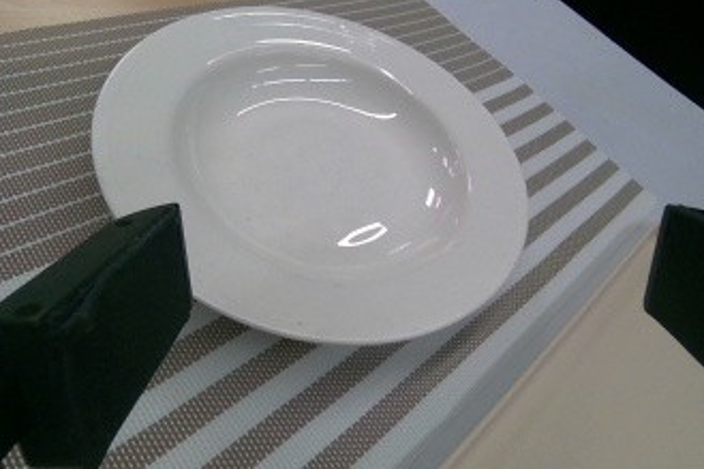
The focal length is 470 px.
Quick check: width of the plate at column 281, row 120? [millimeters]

Something like 202 mm.

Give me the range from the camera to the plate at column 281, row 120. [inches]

Roughly 10.5 in.

